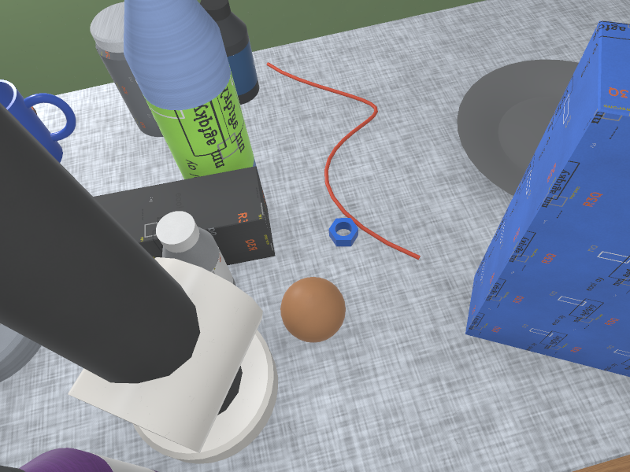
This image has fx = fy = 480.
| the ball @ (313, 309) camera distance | 38.9 cm |
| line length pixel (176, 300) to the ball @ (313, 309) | 13.8 cm |
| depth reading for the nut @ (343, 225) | 48.5 cm |
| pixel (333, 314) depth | 39.4 cm |
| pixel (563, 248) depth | 27.8 cm |
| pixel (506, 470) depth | 36.8 cm |
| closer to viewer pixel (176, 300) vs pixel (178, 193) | Pixel (176, 300) |
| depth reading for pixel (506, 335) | 40.0 cm |
